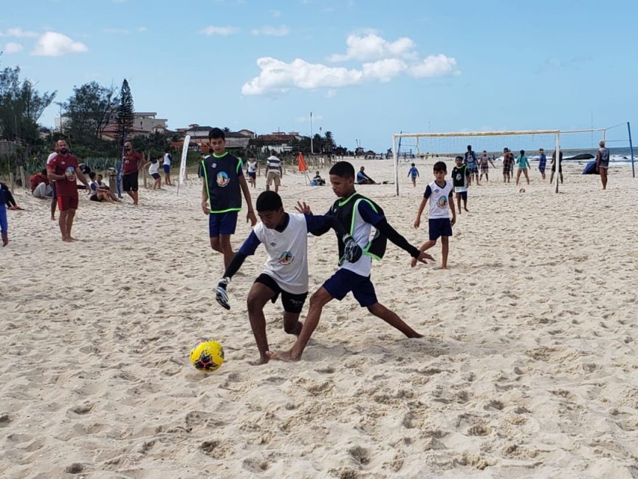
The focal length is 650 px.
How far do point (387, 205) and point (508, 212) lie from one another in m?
4.55

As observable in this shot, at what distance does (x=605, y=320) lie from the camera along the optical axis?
539cm

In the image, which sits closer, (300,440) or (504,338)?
(300,440)

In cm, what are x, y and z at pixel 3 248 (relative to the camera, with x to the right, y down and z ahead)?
(-490, 13, 1012)

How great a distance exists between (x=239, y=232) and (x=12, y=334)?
7.05 metres

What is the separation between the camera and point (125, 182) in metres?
17.3

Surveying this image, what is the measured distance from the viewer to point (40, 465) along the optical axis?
310 centimetres

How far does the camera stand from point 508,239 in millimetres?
10254

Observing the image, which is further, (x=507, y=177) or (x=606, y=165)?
(x=507, y=177)

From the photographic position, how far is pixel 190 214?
1637 cm

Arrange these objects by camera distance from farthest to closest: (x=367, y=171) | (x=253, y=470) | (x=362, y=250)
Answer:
(x=367, y=171)
(x=362, y=250)
(x=253, y=470)

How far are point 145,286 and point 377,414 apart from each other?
14.6 feet

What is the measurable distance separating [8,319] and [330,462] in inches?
163

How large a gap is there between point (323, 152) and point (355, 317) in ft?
219

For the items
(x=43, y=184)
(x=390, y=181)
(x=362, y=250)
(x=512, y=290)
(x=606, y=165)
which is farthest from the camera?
(x=390, y=181)

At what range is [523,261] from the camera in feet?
27.3

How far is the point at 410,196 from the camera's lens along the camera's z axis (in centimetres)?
2144

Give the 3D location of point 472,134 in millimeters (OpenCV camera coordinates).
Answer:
(5156, -3524, 21704)

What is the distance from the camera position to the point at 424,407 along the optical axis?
12.0ft

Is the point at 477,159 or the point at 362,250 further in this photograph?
the point at 477,159

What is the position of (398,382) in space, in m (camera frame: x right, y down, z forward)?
(0.50, 0.89, 4.05)

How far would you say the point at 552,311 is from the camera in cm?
576

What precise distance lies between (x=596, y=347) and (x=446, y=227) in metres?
3.65
